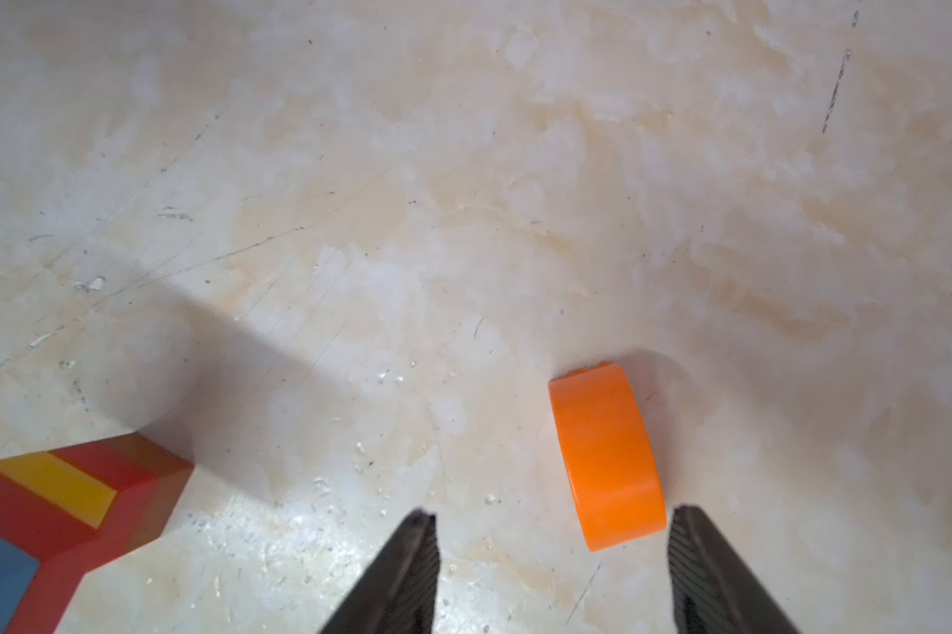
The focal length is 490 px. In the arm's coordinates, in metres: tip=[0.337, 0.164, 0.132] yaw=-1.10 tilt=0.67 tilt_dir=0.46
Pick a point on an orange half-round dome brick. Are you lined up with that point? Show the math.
Orange half-round dome brick: at (608, 456)
Where the gripper would land if it went straight down: (548, 457)
Gap right in the picture ≈ 0.022 m
Gap up in the picture ≈ 0.004 m
Picture right, in the arm's axes = (cos(yaw), sin(yaw)) = (cos(-1.10), sin(-1.10)) = (0.454, -0.891)
Picture up, in the arm's axes = (-sin(yaw), cos(yaw)) = (0.891, 0.454)
Move = gap right × picture right + gap up × picture up = 0.022 × (0.454, -0.891) + 0.004 × (0.891, 0.454) = (0.014, -0.018) m
New position = tip + move = (0.337, 0.164) + (0.014, -0.018) = (0.351, 0.146) m
Length of the move = √(0.014² + (-0.018)²) = 0.023 m
Lined up (within 0.02 m)? 0.023 ≥ 0.02, so no
